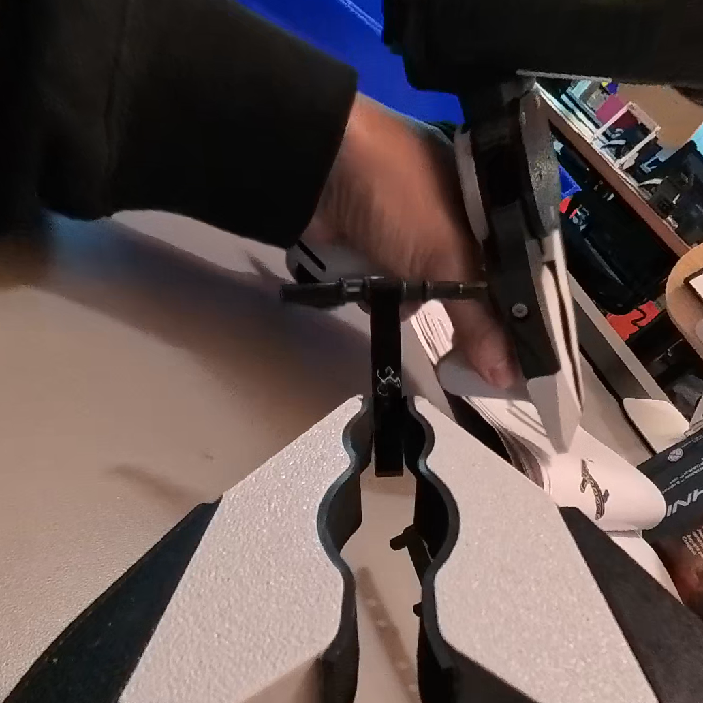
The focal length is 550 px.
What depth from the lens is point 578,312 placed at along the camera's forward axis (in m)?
0.630

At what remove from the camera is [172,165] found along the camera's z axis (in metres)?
0.207

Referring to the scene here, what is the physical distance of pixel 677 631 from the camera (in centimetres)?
6.4

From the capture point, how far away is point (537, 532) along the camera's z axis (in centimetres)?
8.3

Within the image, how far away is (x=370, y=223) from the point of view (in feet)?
0.737

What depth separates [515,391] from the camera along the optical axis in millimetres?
243

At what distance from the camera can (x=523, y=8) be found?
7.41 inches

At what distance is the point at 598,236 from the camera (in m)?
2.324
